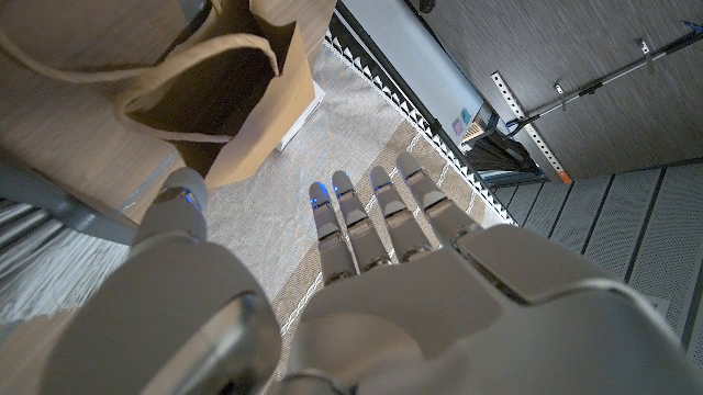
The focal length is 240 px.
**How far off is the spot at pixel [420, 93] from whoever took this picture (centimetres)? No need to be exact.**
142 centimetres

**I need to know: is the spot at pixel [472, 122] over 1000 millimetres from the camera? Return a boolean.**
True

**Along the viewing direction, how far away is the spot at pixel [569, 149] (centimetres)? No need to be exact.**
144 centimetres

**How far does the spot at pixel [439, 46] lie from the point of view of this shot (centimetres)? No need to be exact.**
146 centimetres

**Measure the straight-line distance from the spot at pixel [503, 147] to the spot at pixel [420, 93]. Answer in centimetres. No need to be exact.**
77 centimetres

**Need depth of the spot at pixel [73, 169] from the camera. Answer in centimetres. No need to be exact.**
15 centimetres

